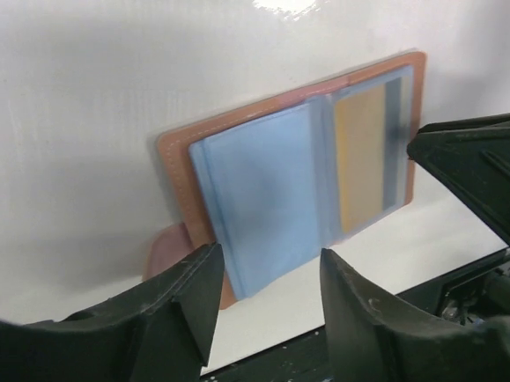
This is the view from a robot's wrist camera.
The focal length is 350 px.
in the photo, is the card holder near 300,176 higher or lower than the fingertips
Higher.
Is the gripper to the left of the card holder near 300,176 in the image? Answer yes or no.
Yes.
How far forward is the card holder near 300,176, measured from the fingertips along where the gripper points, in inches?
2.0
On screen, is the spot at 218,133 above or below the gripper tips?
Above.
